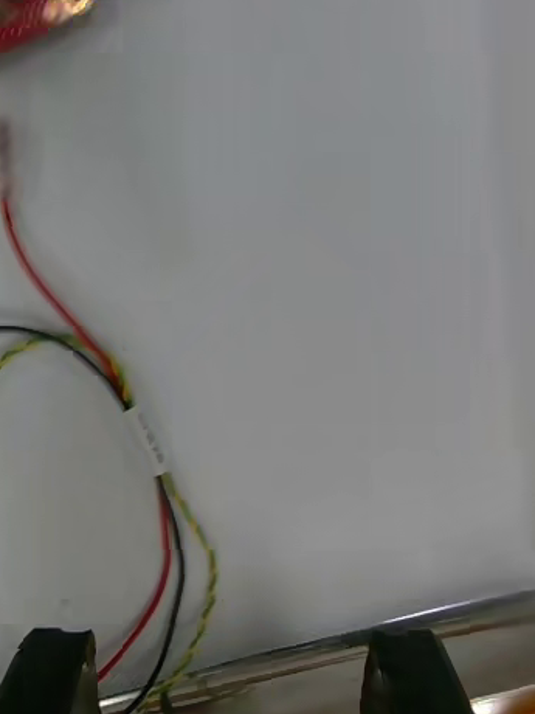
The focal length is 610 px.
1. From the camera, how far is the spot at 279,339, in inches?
About 7 inches.
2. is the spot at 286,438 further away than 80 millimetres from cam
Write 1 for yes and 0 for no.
1
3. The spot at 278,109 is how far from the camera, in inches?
About 6 inches.
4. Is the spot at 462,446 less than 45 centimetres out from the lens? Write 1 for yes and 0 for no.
1
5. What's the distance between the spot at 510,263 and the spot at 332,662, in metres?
About 0.14 metres.
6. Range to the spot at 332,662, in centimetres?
About 21 centimetres.
